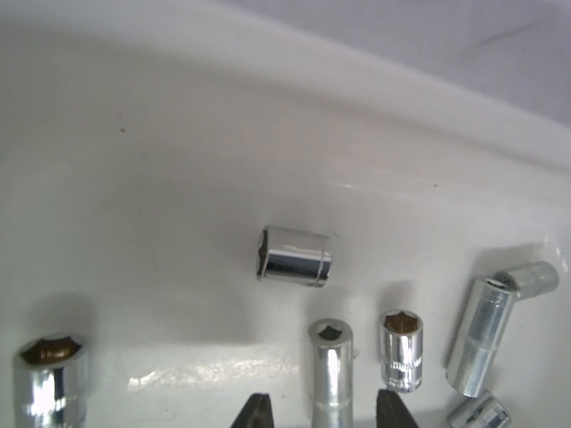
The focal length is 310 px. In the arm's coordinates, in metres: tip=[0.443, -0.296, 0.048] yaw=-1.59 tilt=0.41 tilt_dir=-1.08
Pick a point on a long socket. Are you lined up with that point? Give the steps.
Long socket: at (331, 371)
Where the gripper would land: (291, 359)
Offset right in the image ~ 0.013 m
Offset up in the image ~ -0.004 m
Image right, in the arm's axes = (cos(yaw), sin(yaw)) = (cos(-1.59), sin(-1.59)) = (-0.019, -1.000)
Image up, in the arm's axes = (-sin(yaw), cos(yaw)) = (1.000, -0.019)
Move = offset right * image right + offset up * image up = 0.013 * (-0.019, -1.000) + (-0.004) * (1.000, -0.019) = (-0.004, -0.013) m
New position = tip + move = (0.443, -0.296) + (-0.004, -0.013) = (0.439, -0.309) m
Distance to move = sqrt((-0.004)**2 + (-0.013)**2) = 0.014 m
Lined up (within 0.02 m)? 0.014 < 0.02, so yes
